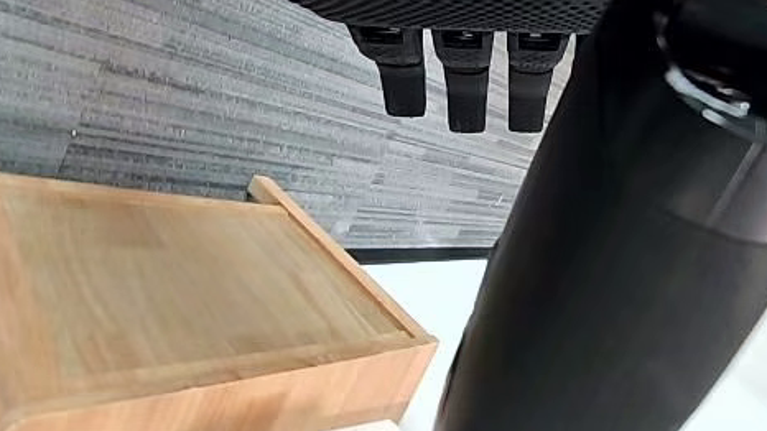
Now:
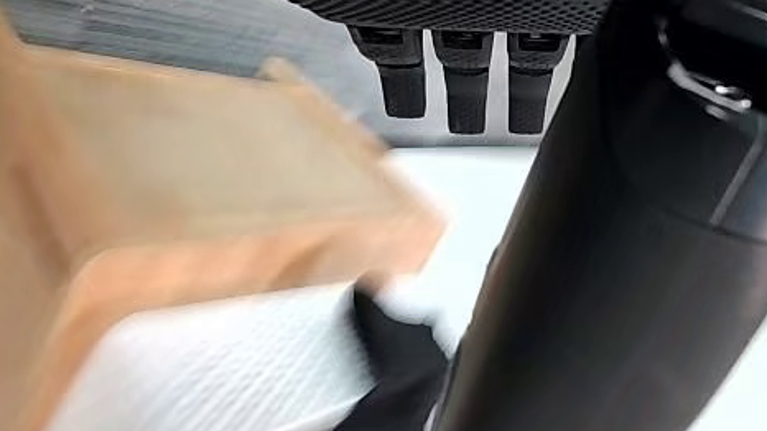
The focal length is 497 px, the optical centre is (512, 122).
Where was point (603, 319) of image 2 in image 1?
on the gripper
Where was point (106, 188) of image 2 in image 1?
[49, 334]
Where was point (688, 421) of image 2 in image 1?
on the gripper
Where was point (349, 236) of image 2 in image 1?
[317, 380]
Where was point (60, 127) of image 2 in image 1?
[15, 264]
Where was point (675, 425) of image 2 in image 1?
on the gripper
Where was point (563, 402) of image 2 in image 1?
on the gripper
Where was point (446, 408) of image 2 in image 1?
on the gripper
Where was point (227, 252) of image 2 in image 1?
[172, 409]
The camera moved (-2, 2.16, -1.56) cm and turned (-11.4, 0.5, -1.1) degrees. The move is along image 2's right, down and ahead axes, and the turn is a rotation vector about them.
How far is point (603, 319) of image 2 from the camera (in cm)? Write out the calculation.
In image 1: it moves with the camera, so can't triangulate
Depth by eye ≈ 6.3 cm
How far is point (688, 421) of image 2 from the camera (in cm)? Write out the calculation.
In image 1: it moves with the camera, so can't triangulate
Depth by eye ≈ 6.9 cm
